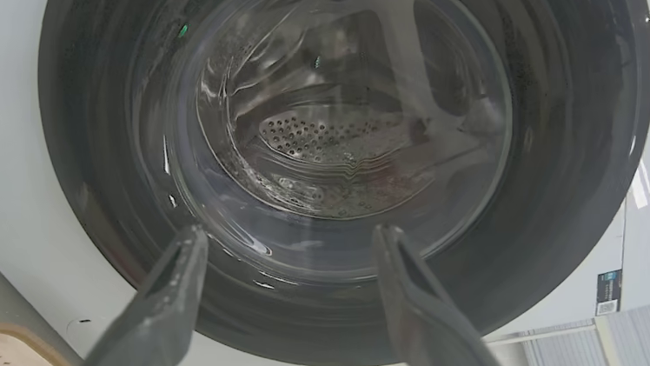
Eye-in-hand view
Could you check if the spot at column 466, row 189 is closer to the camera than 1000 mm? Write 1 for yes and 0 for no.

1

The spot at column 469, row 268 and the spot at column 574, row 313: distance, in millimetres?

160

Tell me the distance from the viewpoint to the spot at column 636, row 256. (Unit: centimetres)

46

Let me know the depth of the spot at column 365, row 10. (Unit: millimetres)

369

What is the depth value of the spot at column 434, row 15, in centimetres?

35

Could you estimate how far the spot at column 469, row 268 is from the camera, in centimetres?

43

